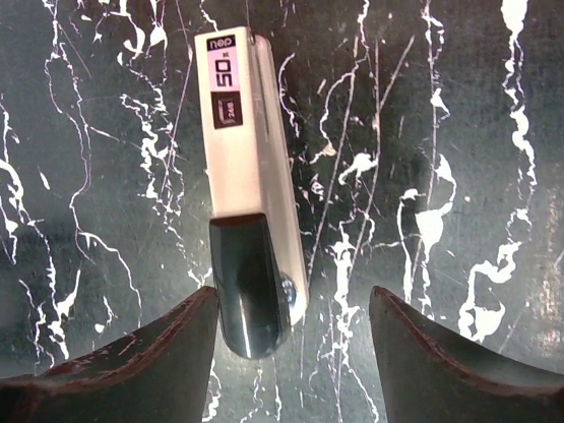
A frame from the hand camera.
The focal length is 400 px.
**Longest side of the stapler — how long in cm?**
Around 14 centimeters, longest side.

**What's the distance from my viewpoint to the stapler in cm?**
Depth: 17 centimeters.

